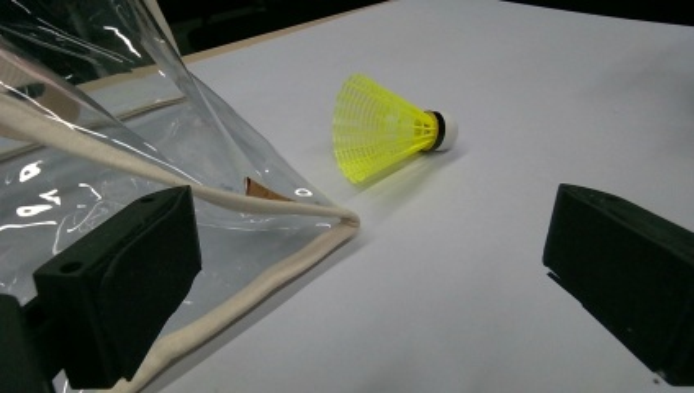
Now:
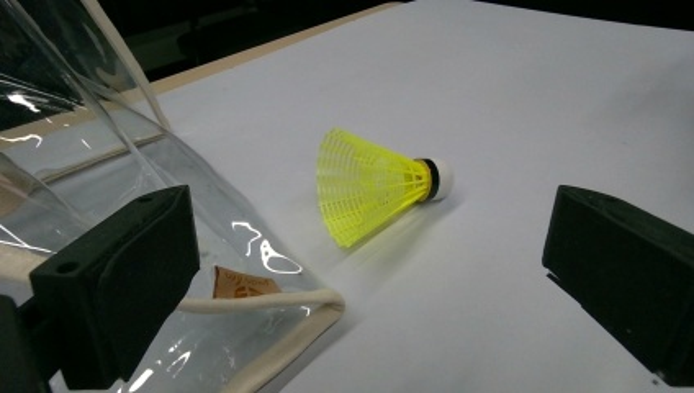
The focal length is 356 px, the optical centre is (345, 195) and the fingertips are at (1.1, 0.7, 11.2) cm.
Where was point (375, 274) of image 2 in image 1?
[386, 205]
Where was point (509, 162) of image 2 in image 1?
[509, 125]
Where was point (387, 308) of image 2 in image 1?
[396, 230]
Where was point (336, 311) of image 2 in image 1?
[351, 228]
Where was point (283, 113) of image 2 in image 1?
[299, 82]
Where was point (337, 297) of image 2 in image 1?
[353, 214]
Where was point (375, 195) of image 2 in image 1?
[386, 142]
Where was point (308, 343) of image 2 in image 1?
[327, 251]
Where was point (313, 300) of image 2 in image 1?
[332, 212]
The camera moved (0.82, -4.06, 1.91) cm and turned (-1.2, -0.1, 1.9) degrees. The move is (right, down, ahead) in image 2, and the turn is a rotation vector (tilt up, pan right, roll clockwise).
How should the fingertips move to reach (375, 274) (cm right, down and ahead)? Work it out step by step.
In image 1: (386, 205)
Lens distortion: small
Corrected for the turn = (386, 205) rotated by (1.2, 0.1, -1.9) degrees = (387, 196)
Disparity in y = 196 - 274 = -78 px
Pixels from centre = 196 - 195 = 1 px
Depth = (focal length × move down - pixels from centre × move ahead) / disparity = (356 × (-4.06) - 1 × 1.91) / (-78) = (-1445.36 - 1.91) / (-78) = -1447.27 / (-78) = 18.6 cm
Right of the camera = (x - centre x) × depth / focal length = (375 - 345) × 18.6 / 356 = 1.6 cm
Down from the camera = (y - centre y) × depth / focal length = (274 - 195) × 18.6 / 356 = 4.1 cm
Offset = (right, down, depth) - fingertips = (1.6, 4.1, 18.6) - (1.1, 0.7, 11.2) = (0.5, 3.4, 7.4) cm
Between the fingers? no
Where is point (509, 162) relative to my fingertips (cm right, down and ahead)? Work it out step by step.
In image 1: (509, 125)
Lens distortion: small
Corrected for the turn = (509, 125) rotated by (1.2, 0.1, -1.9) degrees = (508, 112)
Disparity in y = 112 - 162 = -50 px
Pixels from centre = 112 - 195 = -83 px
Depth = (focal length × move down - pixels from centre × move ahead) / disparity = (356 × (-4.06) - (-83) × 1.91) / (-50) = (-1445.36 - (-158.53)) / (-50) = -1286.83 / (-50) = 25.7 cm
Right of the camera = (x - centre x) × depth / focal length = (509 - 345) × 25.7 / 356 = 11.8 cm
Down from the camera = (y - centre y) × depth / focal length = (162 - 195) × 25.7 / 356 = -2.4 cm
Offset = (right, down, depth) - fingertips = (11.8, -2.4, 25.7) - (1.1, 0.7, 11.2) = (10.7, -3.1, 14.5) cm
Between the fingers? no
